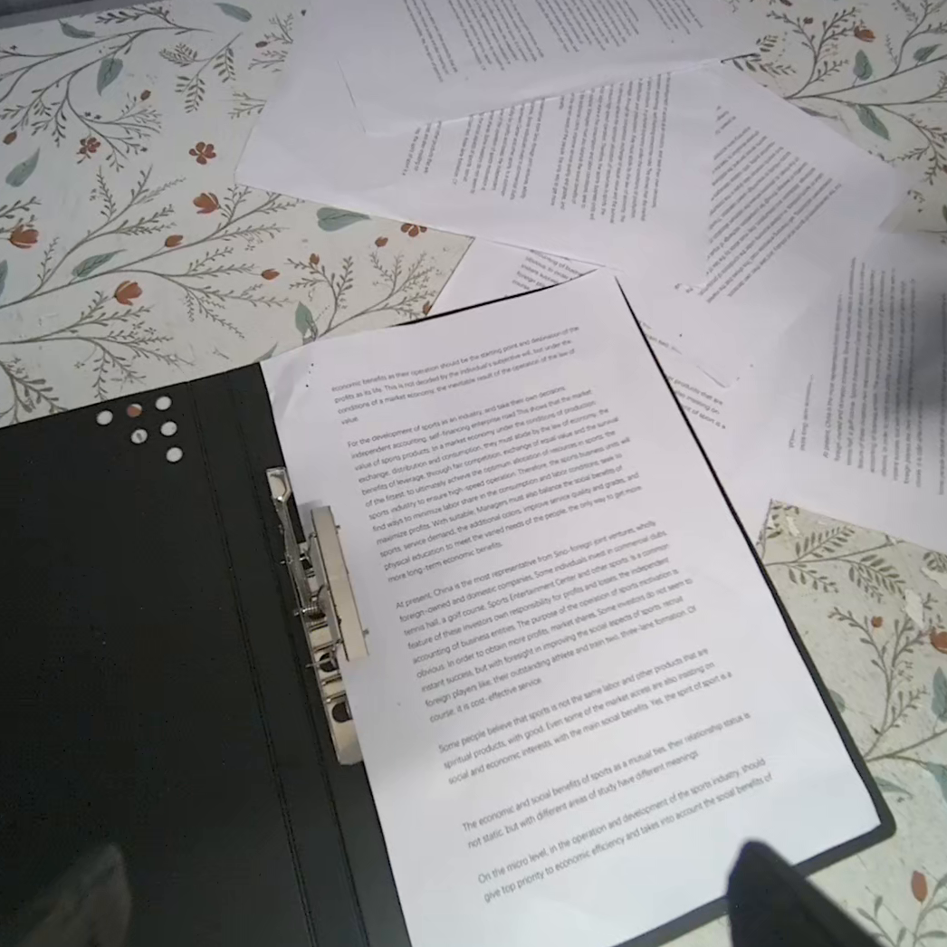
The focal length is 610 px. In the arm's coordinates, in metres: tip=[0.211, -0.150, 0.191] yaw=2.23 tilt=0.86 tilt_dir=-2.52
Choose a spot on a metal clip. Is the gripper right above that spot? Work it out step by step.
Metal clip: at (321, 599)
Spot straight below the gripper: (402, 833)
Offset right in the picture ~ -0.038 m
Offset up in the picture ~ 0.093 m
Picture right, in the arm's axes = (cos(yaw), sin(yaw)) = (cos(2.23), sin(2.23)) = (-0.612, 0.790)
Picture up, in the arm's axes = (-sin(yaw), cos(yaw)) = (-0.790, -0.612)
Move = offset right * picture right + offset up * picture up = -0.038 * (-0.612, 0.790) + 0.093 * (-0.790, -0.612) = (-0.050, -0.087) m
Goal = tip + move = (0.211, -0.150) + (-0.050, -0.087) = (0.161, -0.237) m
Length of the move = sqrt((-0.050)**2 + (-0.087)**2) = 0.100 m
Lined up (within 0.02 m)? 0.100 >= 0.02, so no
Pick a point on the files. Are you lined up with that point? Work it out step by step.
Files: at (572, 646)
Spot straight below the gripper: (402, 833)
Offset right in the picture ~ 0.080 m
Offset up in the picture ~ 0.074 m
Picture right, in the arm's axes = (cos(yaw), sin(yaw)) = (cos(2.23), sin(2.23)) = (-0.612, 0.790)
Picture up, in the arm's axes = (-sin(yaw), cos(yaw)) = (-0.790, -0.612)
Move = offset right * picture right + offset up * picture up = 0.080 * (-0.612, 0.790) + 0.074 * (-0.790, -0.612) = (-0.107, 0.018) m
Goal = tip + move = (0.211, -0.150) + (-0.107, 0.018) = (0.104, -0.132) m
Length of the move = sqrt((-0.107)**2 + 0.018**2) = 0.109 m
Lined up (within 0.02 m)? 0.109 >= 0.02, so no
